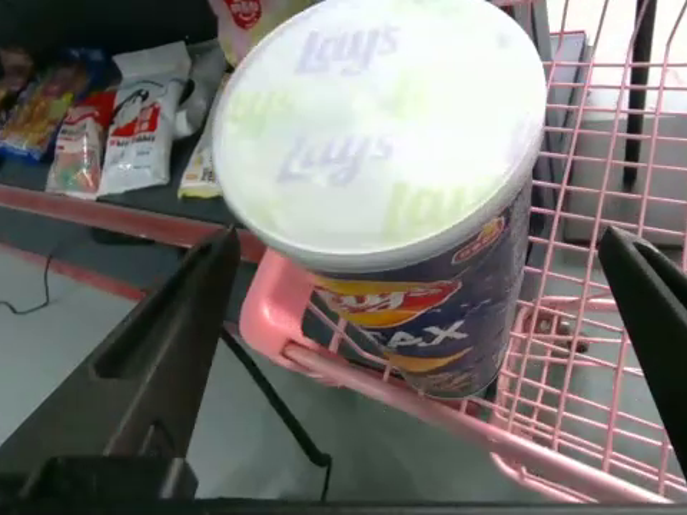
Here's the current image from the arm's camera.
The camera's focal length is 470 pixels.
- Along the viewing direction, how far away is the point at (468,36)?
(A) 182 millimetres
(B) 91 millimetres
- (B)
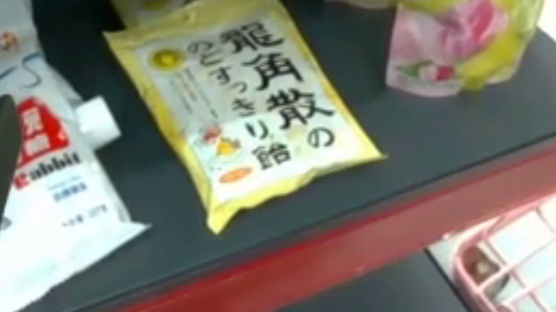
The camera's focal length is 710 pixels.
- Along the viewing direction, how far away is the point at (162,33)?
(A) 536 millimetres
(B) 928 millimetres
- (A)
